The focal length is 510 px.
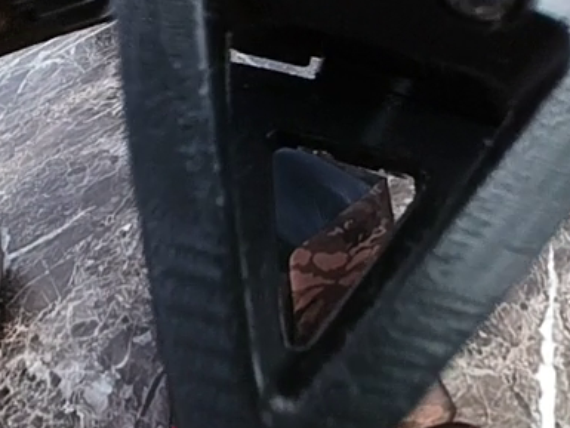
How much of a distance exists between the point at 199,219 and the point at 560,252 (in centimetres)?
16.4

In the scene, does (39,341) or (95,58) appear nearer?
(39,341)

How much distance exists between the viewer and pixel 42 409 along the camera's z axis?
0.145 m

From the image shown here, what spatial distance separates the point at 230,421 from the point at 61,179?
0.223 m

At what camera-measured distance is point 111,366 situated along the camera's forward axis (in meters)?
0.155

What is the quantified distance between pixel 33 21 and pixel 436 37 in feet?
0.297

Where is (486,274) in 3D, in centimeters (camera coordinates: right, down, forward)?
(2.0, 0.6, 4.7)

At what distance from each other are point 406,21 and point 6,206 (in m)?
0.238

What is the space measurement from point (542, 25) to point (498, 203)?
0.018 m

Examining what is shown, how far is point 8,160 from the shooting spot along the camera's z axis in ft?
0.875

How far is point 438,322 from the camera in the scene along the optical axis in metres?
0.048

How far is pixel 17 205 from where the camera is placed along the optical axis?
23.2 centimetres

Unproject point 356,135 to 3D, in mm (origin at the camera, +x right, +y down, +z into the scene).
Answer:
(10, -12, 74)

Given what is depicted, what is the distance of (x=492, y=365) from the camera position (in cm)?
13.9

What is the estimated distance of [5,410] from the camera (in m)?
0.145

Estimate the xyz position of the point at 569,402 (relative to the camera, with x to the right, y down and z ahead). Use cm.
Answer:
(8.3, 5.4, 12.5)

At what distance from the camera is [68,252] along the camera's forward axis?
20.0cm

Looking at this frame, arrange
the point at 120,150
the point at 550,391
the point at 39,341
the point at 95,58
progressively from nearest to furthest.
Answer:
the point at 550,391 → the point at 39,341 → the point at 120,150 → the point at 95,58

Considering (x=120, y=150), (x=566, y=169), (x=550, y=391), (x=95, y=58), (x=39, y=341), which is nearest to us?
(x=566, y=169)

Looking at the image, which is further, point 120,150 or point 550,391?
point 120,150

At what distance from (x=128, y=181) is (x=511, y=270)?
0.691ft

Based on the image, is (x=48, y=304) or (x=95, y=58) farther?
(x=95, y=58)

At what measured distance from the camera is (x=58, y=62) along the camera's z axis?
0.375m
